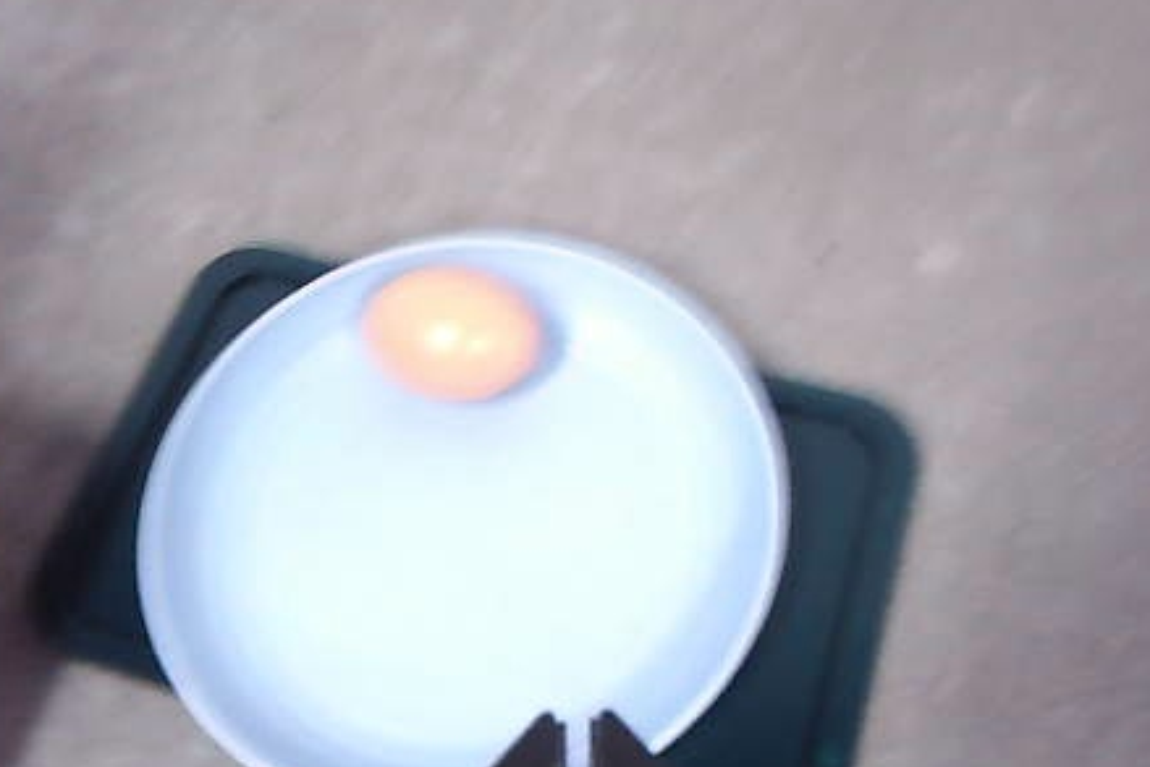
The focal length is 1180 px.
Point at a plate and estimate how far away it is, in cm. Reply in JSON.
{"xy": [389, 571], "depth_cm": 38.5}
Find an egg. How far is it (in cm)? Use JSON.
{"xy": [454, 333], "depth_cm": 38.0}
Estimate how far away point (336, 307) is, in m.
0.411
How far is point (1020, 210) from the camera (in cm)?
45.2
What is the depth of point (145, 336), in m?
0.437
